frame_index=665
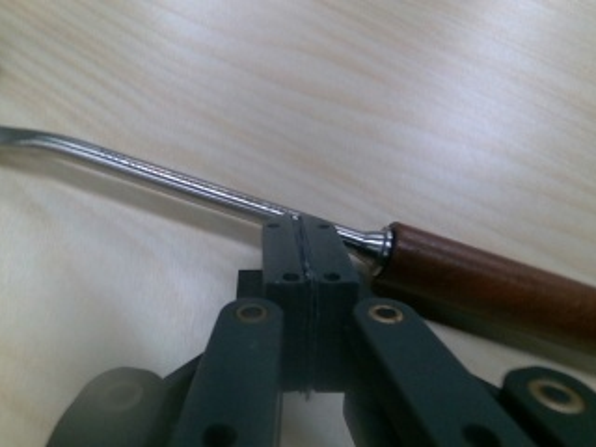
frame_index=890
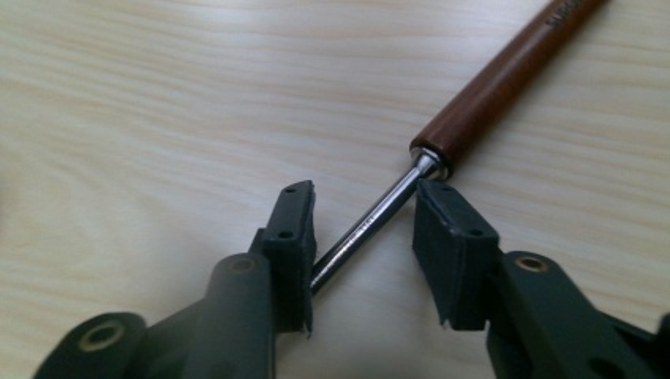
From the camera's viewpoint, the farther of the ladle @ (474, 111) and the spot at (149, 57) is the spot at (149, 57).
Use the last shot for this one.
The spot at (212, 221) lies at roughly 118 mm from the camera.
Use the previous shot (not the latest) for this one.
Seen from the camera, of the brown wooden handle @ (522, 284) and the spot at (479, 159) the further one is the spot at (479, 159).
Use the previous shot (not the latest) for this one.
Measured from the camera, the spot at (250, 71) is 151 mm away.
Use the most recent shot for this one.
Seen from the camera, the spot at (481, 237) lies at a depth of 67 mm.
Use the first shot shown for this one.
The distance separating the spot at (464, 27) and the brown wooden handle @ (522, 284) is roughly 132 mm.
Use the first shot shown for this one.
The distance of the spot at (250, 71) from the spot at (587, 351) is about 137 mm.
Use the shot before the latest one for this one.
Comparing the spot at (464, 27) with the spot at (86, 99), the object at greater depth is the spot at (464, 27).
